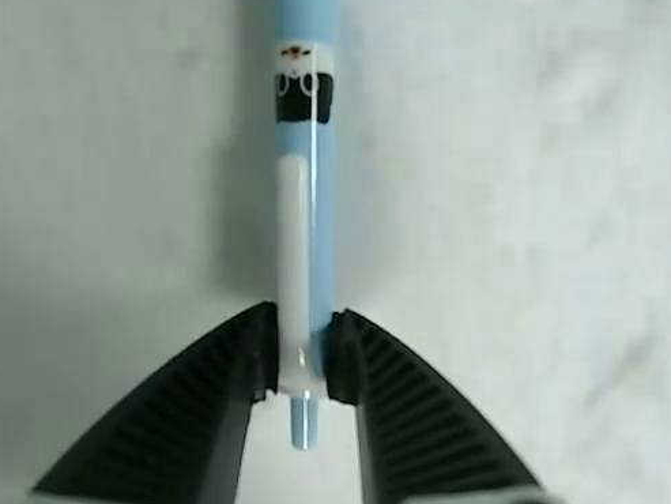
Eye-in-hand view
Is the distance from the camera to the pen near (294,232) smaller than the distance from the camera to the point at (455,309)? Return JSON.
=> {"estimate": true}
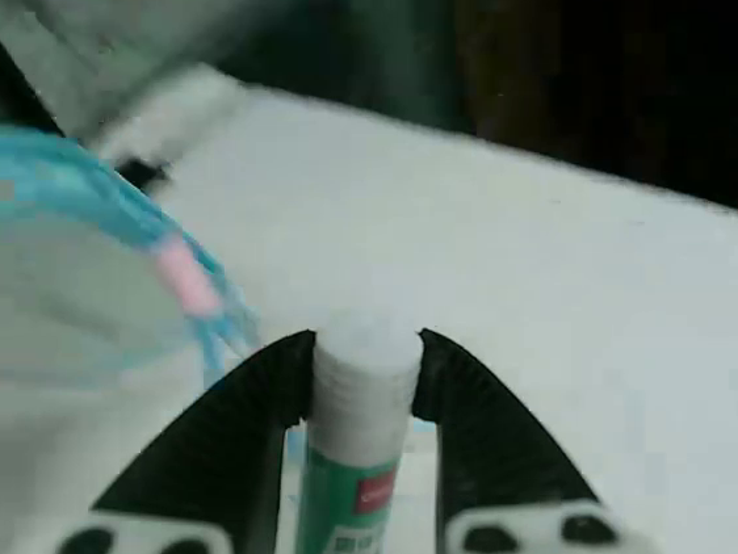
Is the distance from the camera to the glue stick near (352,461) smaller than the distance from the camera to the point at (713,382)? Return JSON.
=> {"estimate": true}
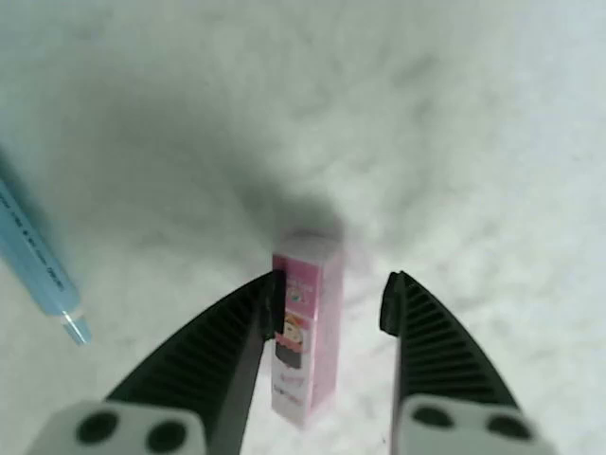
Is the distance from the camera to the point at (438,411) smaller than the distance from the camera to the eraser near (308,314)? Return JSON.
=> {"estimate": true}
